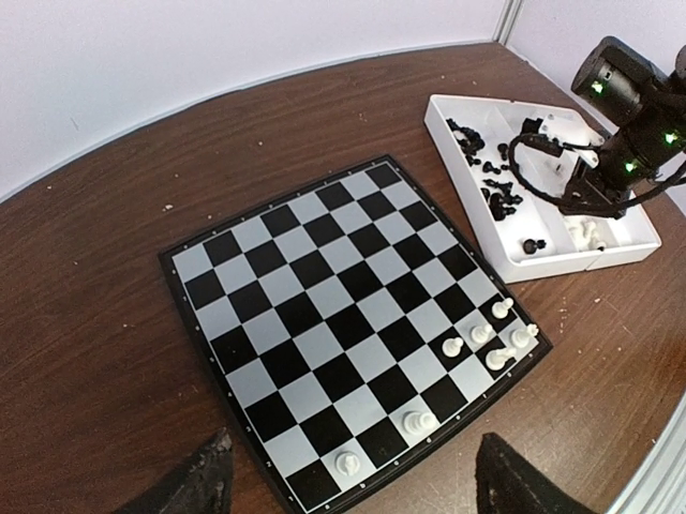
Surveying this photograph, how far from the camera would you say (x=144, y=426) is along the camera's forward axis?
25.6 centimetres

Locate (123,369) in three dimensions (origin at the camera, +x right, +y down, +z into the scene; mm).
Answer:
(-210, 94, 277)

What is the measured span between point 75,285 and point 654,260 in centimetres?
74.4

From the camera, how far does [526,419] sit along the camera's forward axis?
11.37 inches

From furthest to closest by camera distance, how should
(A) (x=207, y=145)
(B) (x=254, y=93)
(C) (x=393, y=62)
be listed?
1. (C) (x=393, y=62)
2. (B) (x=254, y=93)
3. (A) (x=207, y=145)

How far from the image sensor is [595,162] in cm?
31.4

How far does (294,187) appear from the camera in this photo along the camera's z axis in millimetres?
393

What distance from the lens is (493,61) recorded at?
612 mm

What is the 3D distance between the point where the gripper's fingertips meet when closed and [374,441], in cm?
18.5

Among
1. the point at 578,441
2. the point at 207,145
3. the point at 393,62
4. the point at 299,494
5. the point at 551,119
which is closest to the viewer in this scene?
the point at 299,494

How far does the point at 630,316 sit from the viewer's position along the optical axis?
0.353m

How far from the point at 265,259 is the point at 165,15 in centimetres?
36.2

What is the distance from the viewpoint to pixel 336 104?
1.565 ft

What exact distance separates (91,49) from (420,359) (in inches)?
20.97

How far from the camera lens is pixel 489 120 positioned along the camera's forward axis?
48.1 centimetres

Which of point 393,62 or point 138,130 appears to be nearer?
point 138,130

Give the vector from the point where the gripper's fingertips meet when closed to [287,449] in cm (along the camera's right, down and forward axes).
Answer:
(-5.1, 8.6, 15.7)

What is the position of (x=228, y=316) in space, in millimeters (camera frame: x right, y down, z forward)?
(-107, 42, 298)

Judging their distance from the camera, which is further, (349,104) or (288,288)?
(349,104)

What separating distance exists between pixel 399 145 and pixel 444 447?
0.353m

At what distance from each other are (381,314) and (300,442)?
128 millimetres

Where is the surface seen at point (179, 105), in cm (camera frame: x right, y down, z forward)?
(-26.2, -24.5, 46.6)

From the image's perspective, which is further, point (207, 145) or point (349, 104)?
point (349, 104)

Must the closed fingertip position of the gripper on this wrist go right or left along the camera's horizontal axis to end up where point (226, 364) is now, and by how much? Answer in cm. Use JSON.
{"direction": "left", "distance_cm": 10.5}

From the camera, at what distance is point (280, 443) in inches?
9.90

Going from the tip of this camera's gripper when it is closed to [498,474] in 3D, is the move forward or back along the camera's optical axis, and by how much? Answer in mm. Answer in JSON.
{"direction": "back", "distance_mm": 18}

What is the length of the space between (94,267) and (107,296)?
0.143 ft
